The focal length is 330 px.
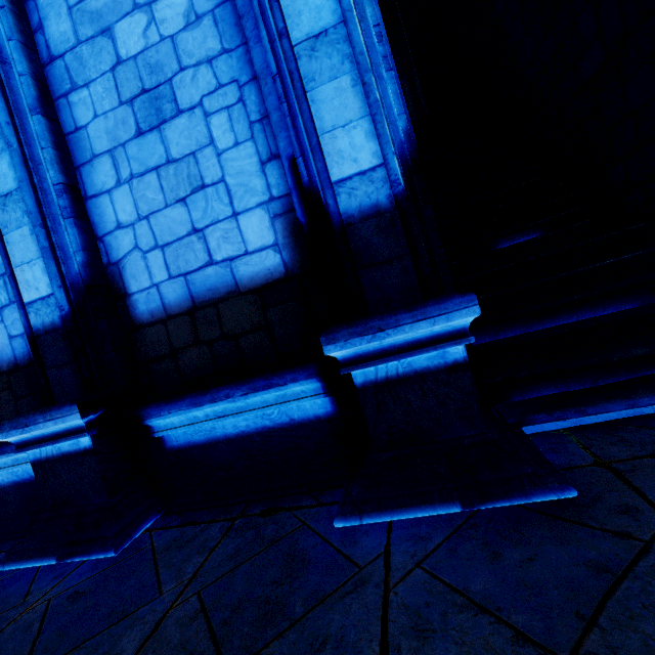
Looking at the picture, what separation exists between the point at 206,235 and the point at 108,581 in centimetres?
269

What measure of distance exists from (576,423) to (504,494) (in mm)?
1099

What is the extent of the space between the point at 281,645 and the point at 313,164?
2.76 m

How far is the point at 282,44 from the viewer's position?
7.57 ft

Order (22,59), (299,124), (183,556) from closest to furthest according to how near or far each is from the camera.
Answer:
1. (183,556)
2. (299,124)
3. (22,59)

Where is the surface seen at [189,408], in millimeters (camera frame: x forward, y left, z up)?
(2816, 1184, -700)

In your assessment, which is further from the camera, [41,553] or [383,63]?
[41,553]

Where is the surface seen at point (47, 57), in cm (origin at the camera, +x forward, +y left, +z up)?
(320, 273, 263)

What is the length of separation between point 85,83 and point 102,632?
14.3 ft

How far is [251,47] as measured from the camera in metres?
2.70

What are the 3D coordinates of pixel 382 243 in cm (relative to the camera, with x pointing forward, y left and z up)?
(231, -39, 60)

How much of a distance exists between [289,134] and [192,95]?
1.12 meters

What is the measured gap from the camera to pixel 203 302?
10.1 ft

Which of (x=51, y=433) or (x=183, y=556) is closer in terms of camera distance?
(x=183, y=556)

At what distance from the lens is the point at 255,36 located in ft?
8.72

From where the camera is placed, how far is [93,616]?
1.90 metres

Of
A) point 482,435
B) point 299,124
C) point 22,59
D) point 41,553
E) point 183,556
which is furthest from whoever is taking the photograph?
point 22,59

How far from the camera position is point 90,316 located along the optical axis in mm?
3084

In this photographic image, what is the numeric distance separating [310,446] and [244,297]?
144cm

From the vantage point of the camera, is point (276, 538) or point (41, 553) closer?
point (276, 538)

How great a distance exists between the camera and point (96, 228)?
10.7 feet

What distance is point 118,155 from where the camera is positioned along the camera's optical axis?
313 centimetres

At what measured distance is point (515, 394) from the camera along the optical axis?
2.83 meters
